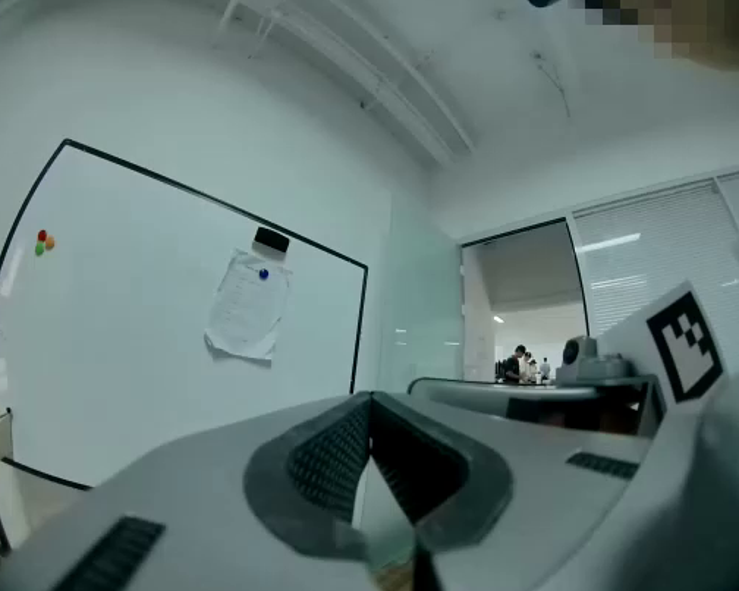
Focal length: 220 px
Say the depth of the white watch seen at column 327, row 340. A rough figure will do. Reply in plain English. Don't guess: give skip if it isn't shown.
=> skip
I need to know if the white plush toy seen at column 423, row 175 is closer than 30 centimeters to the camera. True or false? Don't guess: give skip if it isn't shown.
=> skip
Point to any paper, then give the depth in centimeters. Don't guess: give skip if it isn't shown.
=> column 245, row 307, 61 centimeters
